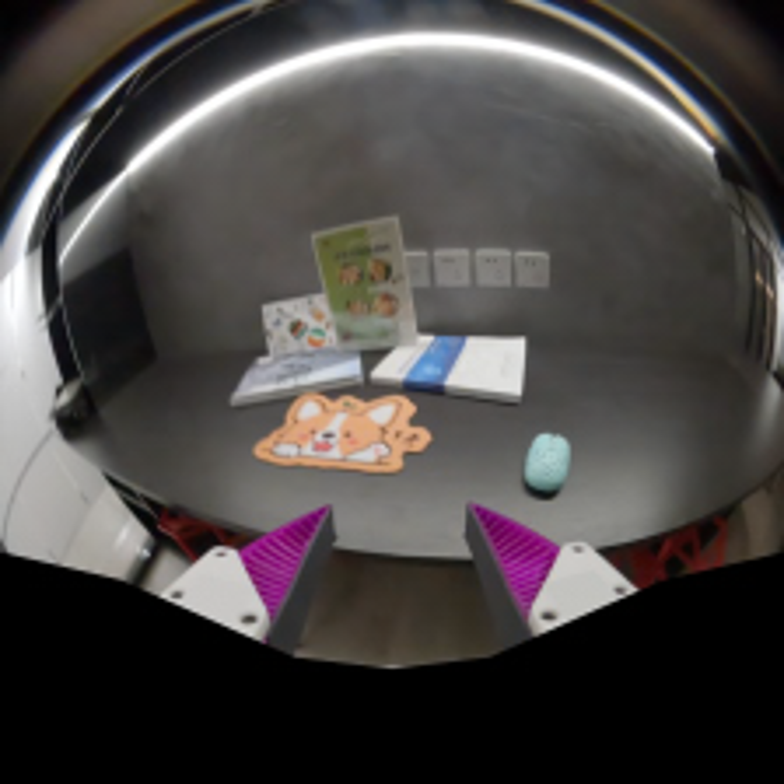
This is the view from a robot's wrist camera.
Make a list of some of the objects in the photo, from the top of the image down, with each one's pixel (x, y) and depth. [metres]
- white wall socket: [449, 264]; 0.692 m
- white wall socket: [418, 264]; 0.708 m
- white wall socket: [491, 267]; 0.678 m
- white wall socket: [530, 267]; 0.655 m
- white patterned card: [302, 323]; 0.801 m
- white book: [456, 365]; 0.612 m
- white book: [264, 379]; 0.684 m
- orange corgi mat: [351, 432]; 0.497 m
- light blue computer mouse: [547, 463]; 0.345 m

